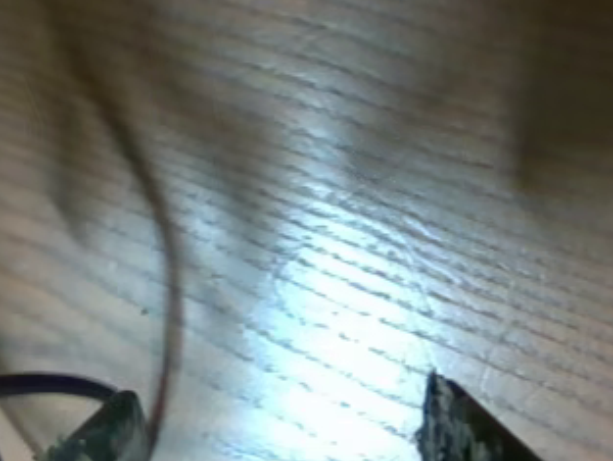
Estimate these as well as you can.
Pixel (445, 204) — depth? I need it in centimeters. 13.0 cm
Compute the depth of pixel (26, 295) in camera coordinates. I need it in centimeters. 16.9 cm
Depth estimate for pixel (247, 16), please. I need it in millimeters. 127 mm
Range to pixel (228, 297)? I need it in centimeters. 15.2 cm
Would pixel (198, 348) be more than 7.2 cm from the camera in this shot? yes
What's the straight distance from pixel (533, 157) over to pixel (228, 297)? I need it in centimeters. 7.4 cm
